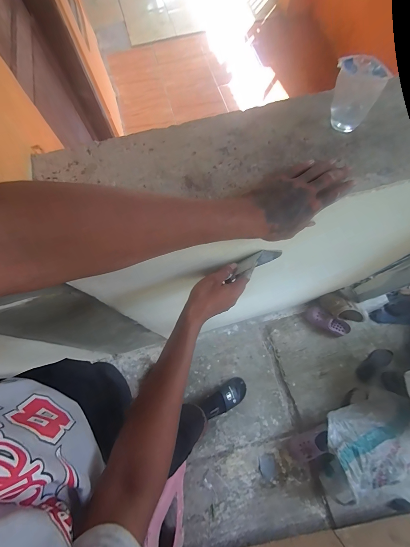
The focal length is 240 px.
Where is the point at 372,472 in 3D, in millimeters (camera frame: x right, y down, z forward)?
(682, 808, 995)

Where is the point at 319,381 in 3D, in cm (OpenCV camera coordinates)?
(58.4, 55.0, 124.2)

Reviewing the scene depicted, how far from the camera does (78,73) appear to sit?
117.1 centimetres

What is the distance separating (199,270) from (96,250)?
11.31 inches

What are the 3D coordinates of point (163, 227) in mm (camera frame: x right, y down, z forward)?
(-40, -44, 235)

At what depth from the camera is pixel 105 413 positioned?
378 millimetres

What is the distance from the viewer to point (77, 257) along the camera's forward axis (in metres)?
0.192

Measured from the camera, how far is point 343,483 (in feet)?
3.434

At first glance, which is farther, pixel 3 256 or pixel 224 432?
pixel 224 432

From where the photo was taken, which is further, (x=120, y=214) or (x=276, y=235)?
(x=276, y=235)

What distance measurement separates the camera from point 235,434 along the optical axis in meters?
1.181

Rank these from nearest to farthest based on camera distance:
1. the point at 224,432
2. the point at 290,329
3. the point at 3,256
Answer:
1. the point at 3,256
2. the point at 224,432
3. the point at 290,329

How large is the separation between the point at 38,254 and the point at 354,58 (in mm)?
488

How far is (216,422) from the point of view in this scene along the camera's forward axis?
3.945 ft

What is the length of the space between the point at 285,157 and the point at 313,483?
4.557 feet

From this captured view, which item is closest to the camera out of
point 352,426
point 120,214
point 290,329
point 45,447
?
point 120,214

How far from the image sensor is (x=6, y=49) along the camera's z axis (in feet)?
2.329

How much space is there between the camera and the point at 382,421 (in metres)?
1.070

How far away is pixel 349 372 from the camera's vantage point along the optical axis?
127.2 cm

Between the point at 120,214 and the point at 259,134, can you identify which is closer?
the point at 120,214

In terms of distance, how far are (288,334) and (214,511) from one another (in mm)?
874

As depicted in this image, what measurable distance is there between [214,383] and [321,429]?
0.525m

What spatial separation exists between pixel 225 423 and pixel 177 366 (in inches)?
40.61
